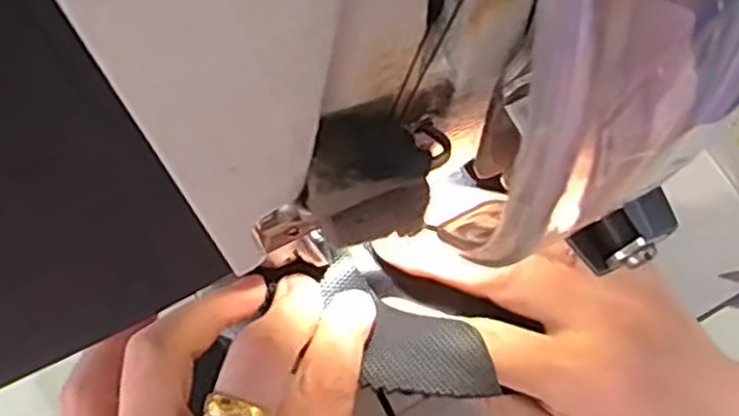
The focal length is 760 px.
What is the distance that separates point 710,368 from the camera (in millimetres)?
241

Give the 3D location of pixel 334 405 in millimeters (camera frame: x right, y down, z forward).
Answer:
(-10, 57, 222)

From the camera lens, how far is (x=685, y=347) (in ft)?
0.772

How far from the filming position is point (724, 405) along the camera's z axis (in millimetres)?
239

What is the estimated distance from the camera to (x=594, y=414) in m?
0.223

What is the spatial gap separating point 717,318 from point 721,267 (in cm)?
3.3

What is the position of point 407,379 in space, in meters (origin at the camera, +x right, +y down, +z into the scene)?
(0.012, 0.053, 0.234)

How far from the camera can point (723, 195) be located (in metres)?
0.461

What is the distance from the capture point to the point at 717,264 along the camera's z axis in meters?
0.449

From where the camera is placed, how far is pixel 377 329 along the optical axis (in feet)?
0.841

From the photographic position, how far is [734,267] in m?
0.449

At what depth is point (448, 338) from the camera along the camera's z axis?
0.814 ft

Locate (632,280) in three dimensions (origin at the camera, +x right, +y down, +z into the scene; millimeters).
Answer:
(84, 23, 235)
